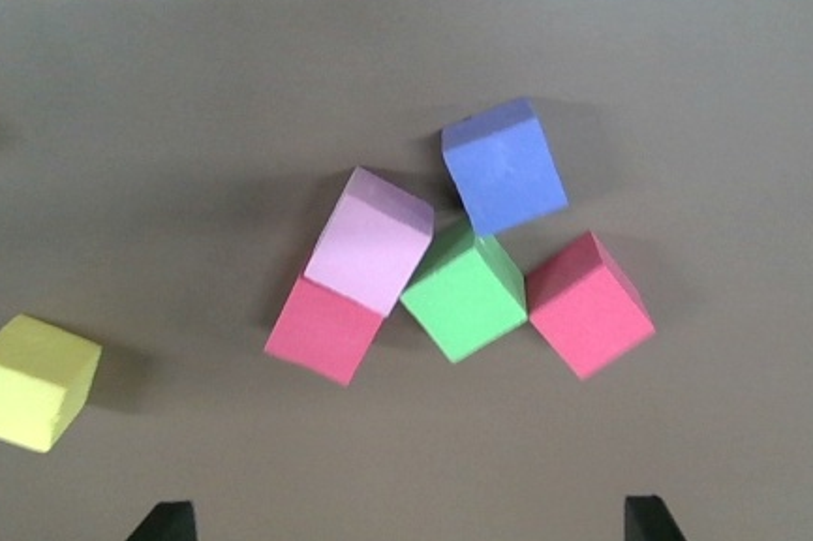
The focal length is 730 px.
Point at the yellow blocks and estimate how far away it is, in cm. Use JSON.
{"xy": [27, 382], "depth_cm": 48.3}
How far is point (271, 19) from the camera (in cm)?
44.8
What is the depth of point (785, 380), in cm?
55.0
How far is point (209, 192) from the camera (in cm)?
49.2
